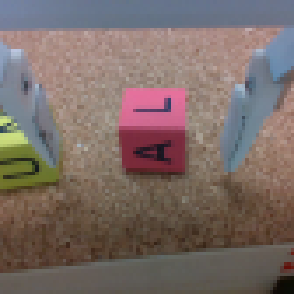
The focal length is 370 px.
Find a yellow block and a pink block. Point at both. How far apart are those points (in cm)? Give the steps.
Yellow block: pixel (19, 166), depth ≈ 19.9 cm
Pink block: pixel (152, 120), depth ≈ 19.3 cm
Difference across the image ≈ 7.6 cm
Depth difference = 19.9 - 19.3 = 0.6 cm
Total distance = √(difference across the image² + depth difference²) = √(7.6² + 0.6²) = 7.6 cm
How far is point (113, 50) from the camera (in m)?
0.301
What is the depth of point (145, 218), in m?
0.193
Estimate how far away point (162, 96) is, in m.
0.205
